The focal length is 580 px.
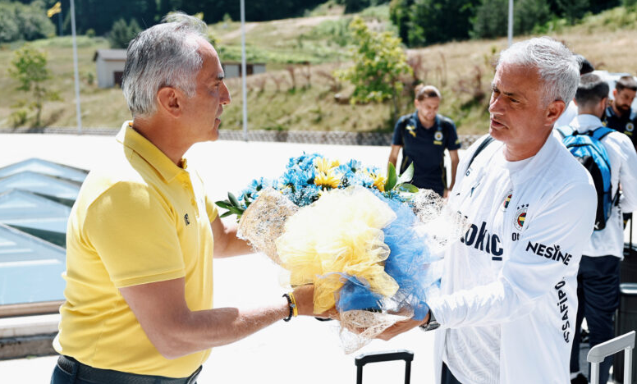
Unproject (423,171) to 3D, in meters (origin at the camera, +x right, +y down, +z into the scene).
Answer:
(1.16, -0.22, 6.36)

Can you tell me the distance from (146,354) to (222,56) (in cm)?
5859

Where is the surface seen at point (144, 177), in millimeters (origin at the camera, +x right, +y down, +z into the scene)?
(-500, -41, 1668)

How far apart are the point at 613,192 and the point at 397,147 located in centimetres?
307

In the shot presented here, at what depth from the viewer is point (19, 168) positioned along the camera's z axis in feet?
40.7

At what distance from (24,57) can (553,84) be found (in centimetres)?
5496

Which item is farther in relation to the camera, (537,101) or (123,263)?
(537,101)

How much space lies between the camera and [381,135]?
2985cm

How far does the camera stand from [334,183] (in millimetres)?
2193

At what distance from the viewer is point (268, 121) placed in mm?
36871

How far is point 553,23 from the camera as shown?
48122 millimetres

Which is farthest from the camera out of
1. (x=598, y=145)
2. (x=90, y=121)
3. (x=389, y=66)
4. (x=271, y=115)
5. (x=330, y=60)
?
(x=330, y=60)

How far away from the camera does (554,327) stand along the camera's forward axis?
2.14m

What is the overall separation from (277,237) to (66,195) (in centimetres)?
919

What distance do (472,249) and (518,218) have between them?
10.0 inches

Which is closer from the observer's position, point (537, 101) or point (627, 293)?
point (537, 101)

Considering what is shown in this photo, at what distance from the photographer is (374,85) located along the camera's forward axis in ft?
105

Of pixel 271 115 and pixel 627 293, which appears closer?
pixel 627 293

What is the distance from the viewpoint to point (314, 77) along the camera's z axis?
40312mm

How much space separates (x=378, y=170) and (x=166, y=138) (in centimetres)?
88

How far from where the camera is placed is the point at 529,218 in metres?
2.03

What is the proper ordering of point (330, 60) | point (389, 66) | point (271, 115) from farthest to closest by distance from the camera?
point (330, 60) > point (271, 115) > point (389, 66)

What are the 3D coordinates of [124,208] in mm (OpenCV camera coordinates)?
(-526, 43, 1570)
